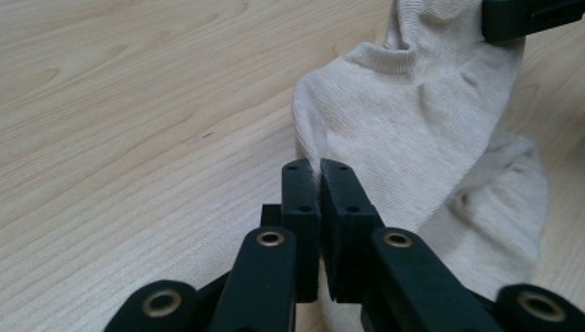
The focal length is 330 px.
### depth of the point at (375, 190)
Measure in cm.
12.8 centimeters

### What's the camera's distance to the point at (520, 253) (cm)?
16.8 centimeters

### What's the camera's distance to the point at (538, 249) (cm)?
17.4 centimeters

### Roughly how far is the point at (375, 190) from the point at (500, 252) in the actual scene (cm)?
9.2 centimeters

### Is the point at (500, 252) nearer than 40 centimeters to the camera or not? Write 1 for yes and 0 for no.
1

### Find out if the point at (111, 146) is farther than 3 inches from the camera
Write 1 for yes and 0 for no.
1

